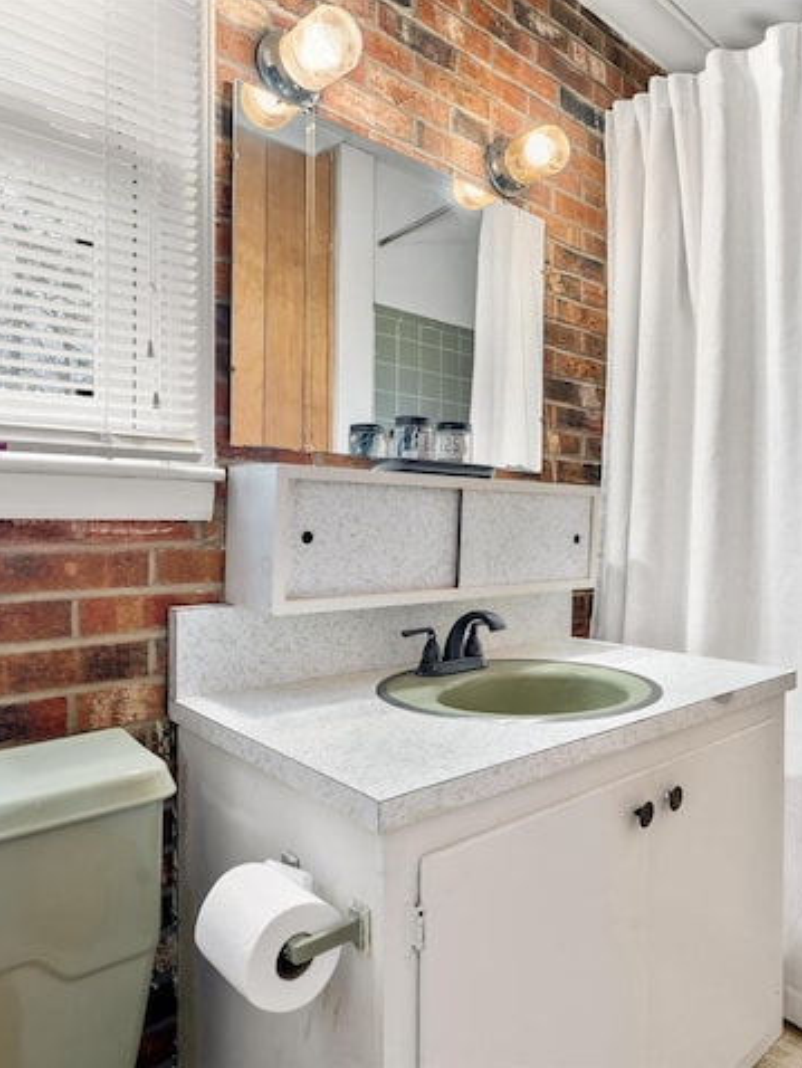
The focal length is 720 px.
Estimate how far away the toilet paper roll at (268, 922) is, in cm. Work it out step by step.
Edge pixels: (270, 859), (270, 1013)
Physical size ≈ 17.2 cm
Apparent size = 1013 - 859 = 154 px
Distance = focal length · physical size / apparent size = 720 · 17.2 / 154 = 80.4 cm
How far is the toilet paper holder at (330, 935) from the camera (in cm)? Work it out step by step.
Edge pixels: (284, 855), (284, 979)
Physical size ≈ 13.8 cm
Apparent size = 979 - 855 = 124 px
Distance = focal length · physical size / apparent size = 720 · 13.8 / 124 = 80.1 cm
